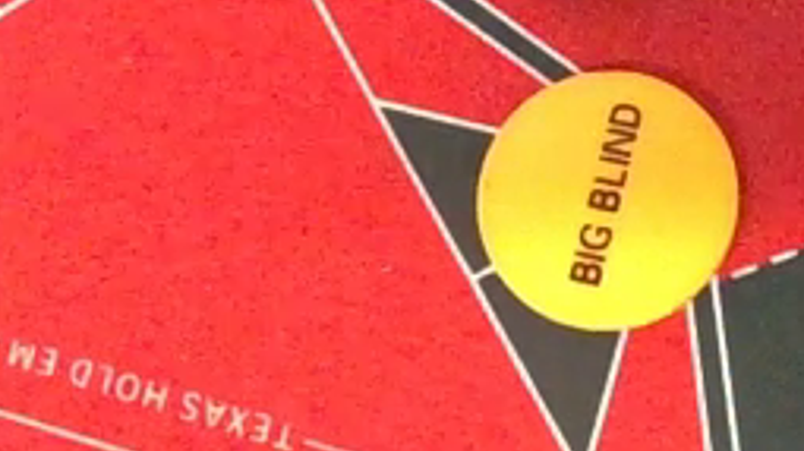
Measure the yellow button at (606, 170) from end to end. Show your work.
Actual size ≈ 4.8 cm
Opposite edges: (606, 70), (606, 329)
Apparent size = 329 - 70 = 259 px
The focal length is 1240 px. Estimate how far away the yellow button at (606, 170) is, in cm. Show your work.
Distance = focal length · actual size / apparent size = 1240 · 4.8 / 259 = 23.0 cm
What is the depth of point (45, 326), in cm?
24.9
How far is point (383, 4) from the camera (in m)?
0.244
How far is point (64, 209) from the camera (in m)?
0.251
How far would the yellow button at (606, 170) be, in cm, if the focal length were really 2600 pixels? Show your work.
Distance = focal length · actual size / apparent size = 2600 · 4.8 / 259 = 48.2 cm
